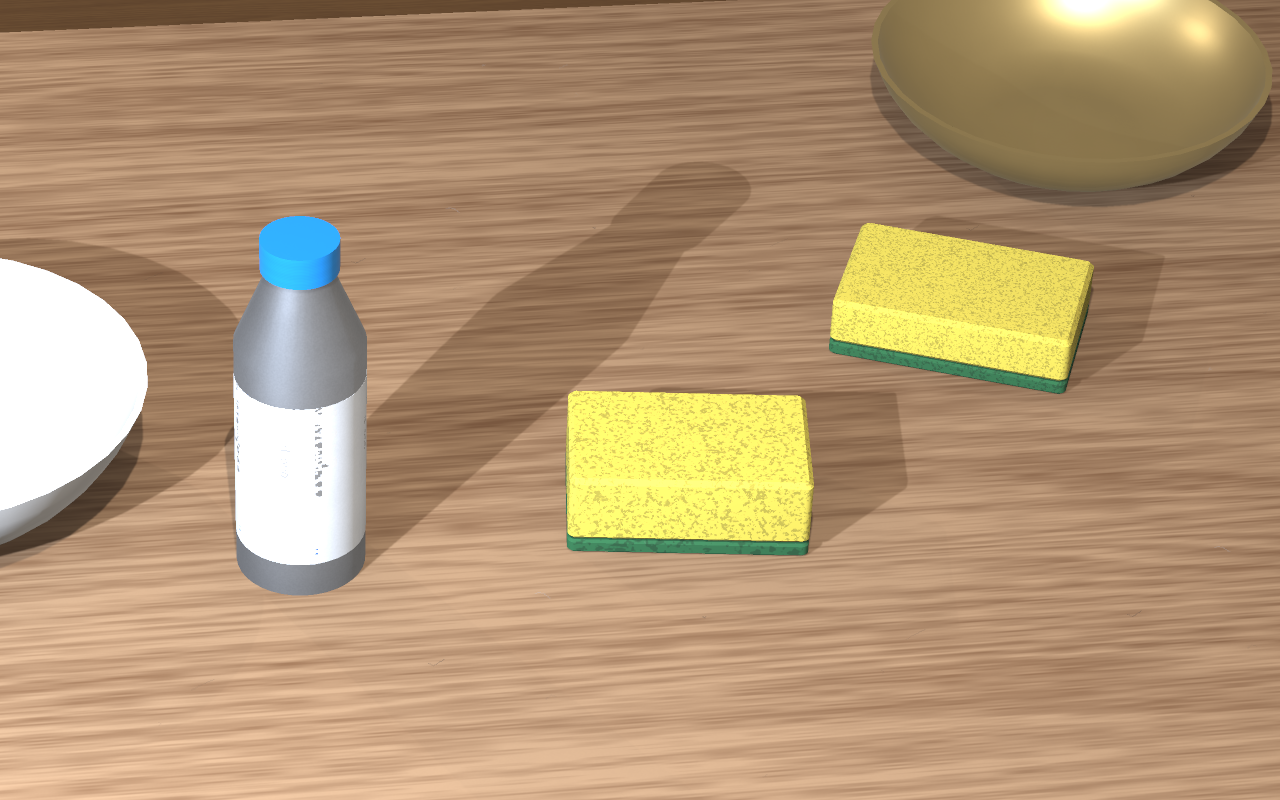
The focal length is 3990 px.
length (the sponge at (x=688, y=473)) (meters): 0.1
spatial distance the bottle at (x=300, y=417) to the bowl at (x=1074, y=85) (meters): 0.5
